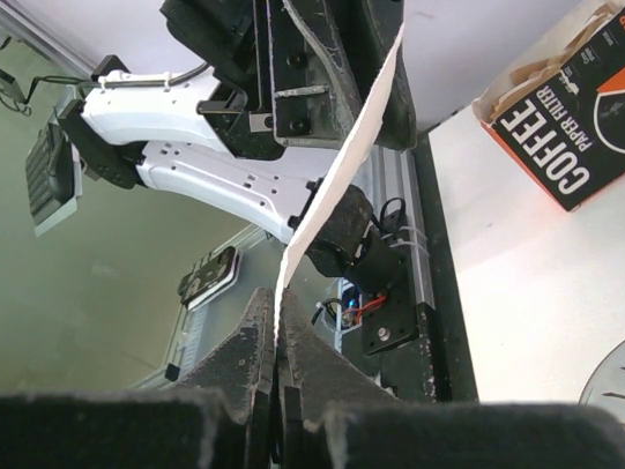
Which is farther out, point x=31, y=163 or point x=140, y=34?
Answer:
Looks like point x=31, y=163.
How do point x=71, y=9 and point x=265, y=245 compare, which is closer to the camera?
Answer:
Should be point x=71, y=9.
Estimate how far from the lens point x=196, y=327 is. Measure in inches.
Answer:
36.5 inches.
Distance of point x=312, y=191 from camera < 41 inches?
Answer:
Yes
Where along the depth axis is point x=586, y=358, counting from the camera? Measure in inches.
Answer:
15.5 inches, roughly.
Tell me how far it is between point x=586, y=358 and point x=312, y=191. Measure in inches.
Answer:
About 11.2 inches apart.
